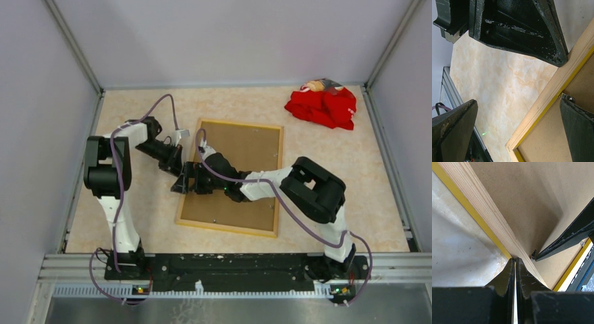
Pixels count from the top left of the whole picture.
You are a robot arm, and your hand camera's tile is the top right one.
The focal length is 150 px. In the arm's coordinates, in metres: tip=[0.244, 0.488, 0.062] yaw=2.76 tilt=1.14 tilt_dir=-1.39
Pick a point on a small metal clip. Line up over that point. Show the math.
Small metal clip: pixel (568, 98)
Going straight down, the gripper lands at: (537, 99)
Offset right in the image ≈ 0.036 m
Offset up in the image ≈ 0.005 m
Image right, in the arm's axes = (cos(yaw), sin(yaw)) = (cos(2.76), sin(2.76)) = (-0.928, 0.372)
Image up, in the arm's axes = (-sin(yaw), cos(yaw)) = (-0.372, -0.928)
Move = offset right * image right + offset up * image up = 0.036 * (-0.928, 0.372) + 0.005 * (-0.372, -0.928) = (-0.035, 0.009) m
Goal = tip + move = (0.244, 0.488) + (-0.035, 0.009) = (0.209, 0.497) m
Distance to move = sqrt((-0.035)^2 + 0.009^2) = 0.036 m
Lined up before the move (within 0.02 m)? 0.036 >= 0.02, so no
